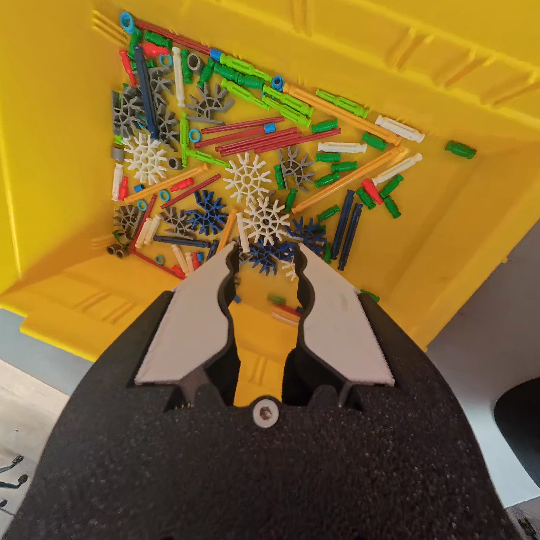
Check whether the spot at <191, 110> lies at a greater depth than the spot at <499, 55>.
Yep.
For my depth test, please say which of the spot at <8, 305> and the spot at <530, 401> is the farther object.
spot at <530, 401>
So how far away from us is the spot at <148, 151> in this picture, in centimeters?
18.1
The spot at <5, 399> is less than 70 cm from camera, true?
Nope.
